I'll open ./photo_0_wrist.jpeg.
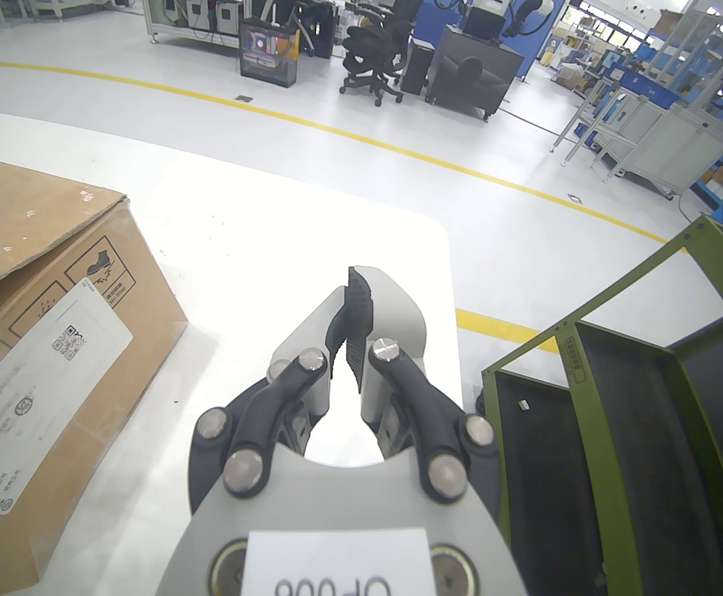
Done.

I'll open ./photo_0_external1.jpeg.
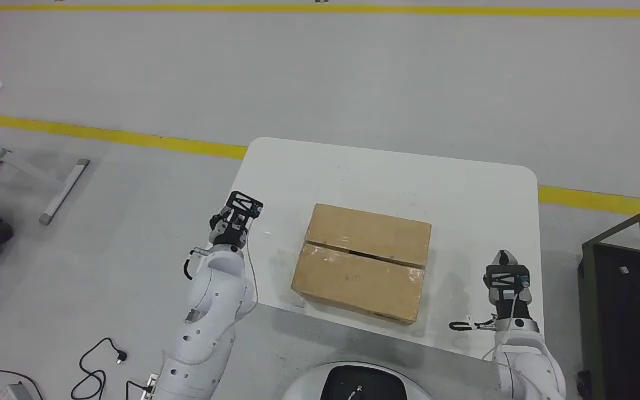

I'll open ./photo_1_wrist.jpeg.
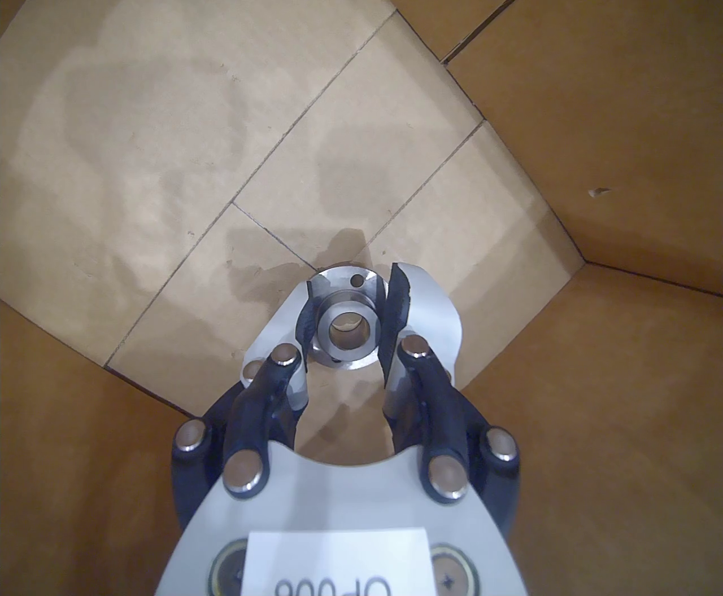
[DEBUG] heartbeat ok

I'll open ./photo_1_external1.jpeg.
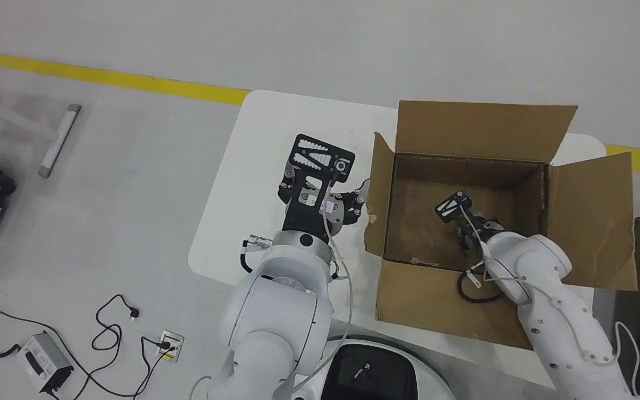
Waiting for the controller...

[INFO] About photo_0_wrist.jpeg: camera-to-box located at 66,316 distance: 0.15 m.
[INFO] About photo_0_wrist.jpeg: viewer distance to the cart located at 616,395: 0.53 m.
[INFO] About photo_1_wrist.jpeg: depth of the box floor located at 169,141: 0.11 m.
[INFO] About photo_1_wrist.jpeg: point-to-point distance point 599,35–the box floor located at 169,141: 0.15 m.
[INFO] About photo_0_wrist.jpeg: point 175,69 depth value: 2.19 m.
